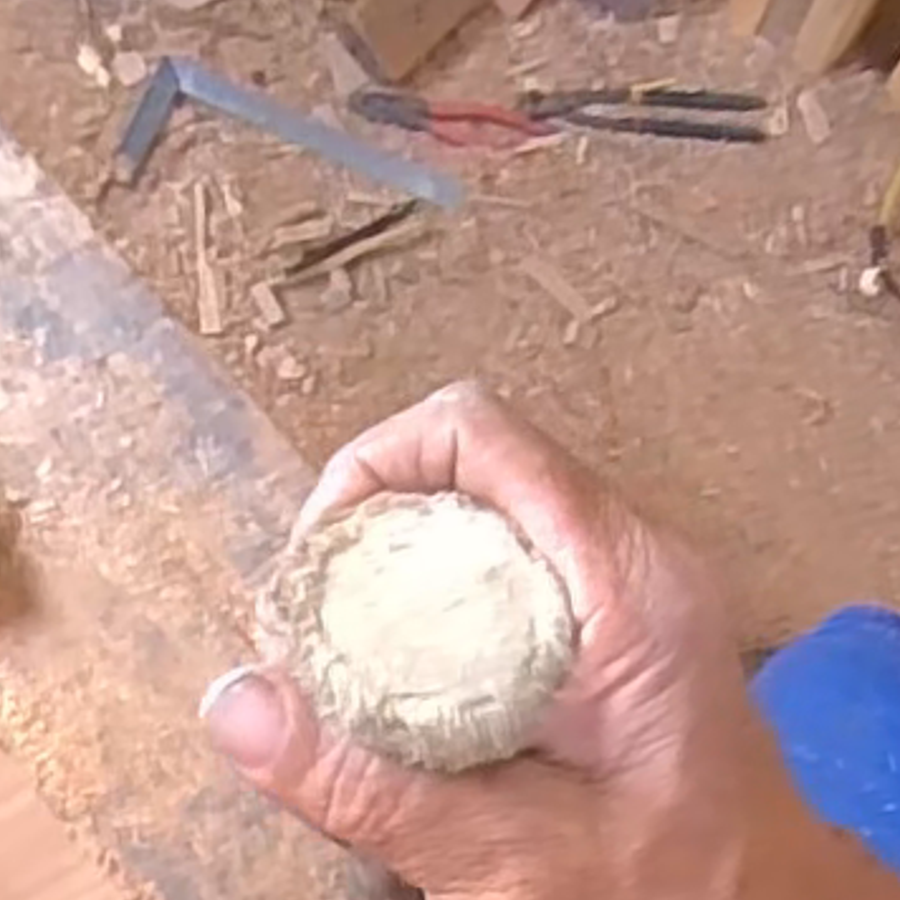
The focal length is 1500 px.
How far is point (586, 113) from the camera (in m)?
1.38
